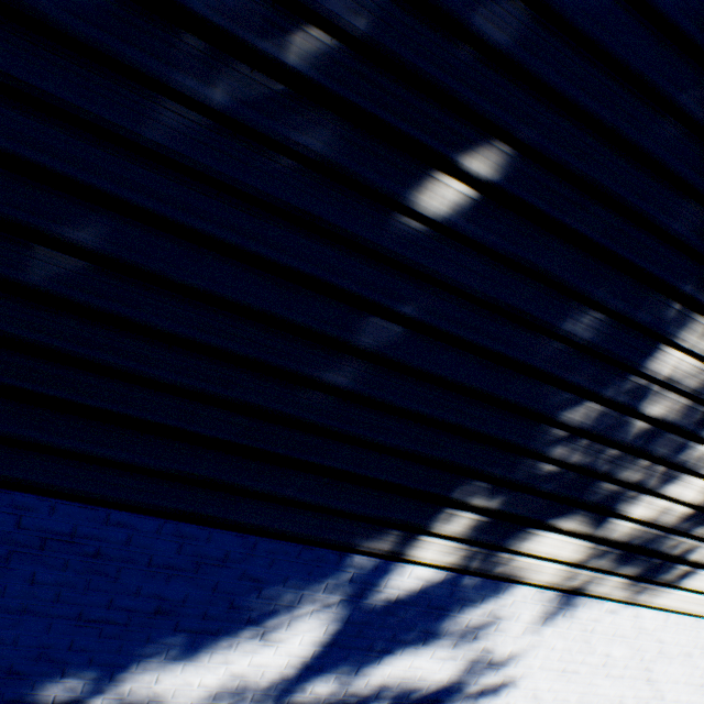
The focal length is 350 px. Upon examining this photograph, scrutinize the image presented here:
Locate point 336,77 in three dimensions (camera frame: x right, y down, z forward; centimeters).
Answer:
(-5, -78, 100)

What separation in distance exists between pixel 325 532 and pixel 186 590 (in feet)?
1.98

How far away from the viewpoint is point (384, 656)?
1769mm

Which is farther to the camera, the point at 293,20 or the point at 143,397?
the point at 143,397

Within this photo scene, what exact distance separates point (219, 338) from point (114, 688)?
165 centimetres

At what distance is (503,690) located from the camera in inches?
80.2

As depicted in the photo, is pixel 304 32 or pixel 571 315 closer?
pixel 304 32

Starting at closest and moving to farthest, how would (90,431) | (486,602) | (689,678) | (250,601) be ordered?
(90,431), (250,601), (486,602), (689,678)

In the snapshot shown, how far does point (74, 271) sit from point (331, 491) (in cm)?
115

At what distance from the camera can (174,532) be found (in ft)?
4.42

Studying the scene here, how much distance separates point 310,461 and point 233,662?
1088 millimetres

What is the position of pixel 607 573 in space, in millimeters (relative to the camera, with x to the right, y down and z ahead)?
(1370, 1187, 1886)

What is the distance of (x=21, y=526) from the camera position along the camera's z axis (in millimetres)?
1232

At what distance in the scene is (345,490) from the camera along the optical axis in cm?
143

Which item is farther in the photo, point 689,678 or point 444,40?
point 689,678

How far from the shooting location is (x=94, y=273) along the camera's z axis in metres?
1.04

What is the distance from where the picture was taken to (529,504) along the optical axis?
5.36 feet

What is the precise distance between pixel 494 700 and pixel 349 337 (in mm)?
2386

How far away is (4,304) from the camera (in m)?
1.02

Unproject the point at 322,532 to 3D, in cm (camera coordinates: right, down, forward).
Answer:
(-12, 76, 147)

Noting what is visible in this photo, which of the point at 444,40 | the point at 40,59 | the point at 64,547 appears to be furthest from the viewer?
the point at 64,547

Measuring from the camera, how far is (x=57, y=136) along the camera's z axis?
36.7 inches

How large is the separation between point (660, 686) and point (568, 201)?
128 inches
